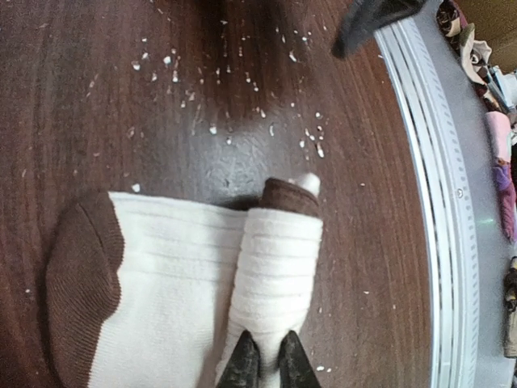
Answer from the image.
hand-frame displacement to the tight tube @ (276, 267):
right 0.2 cm, then up 3.2 cm, then forward 0.7 cm
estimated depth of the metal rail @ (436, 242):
20.0 cm
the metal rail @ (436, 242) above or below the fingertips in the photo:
above
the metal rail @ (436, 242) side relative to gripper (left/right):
right
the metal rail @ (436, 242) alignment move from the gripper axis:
right 14.5 cm, then down 2.8 cm
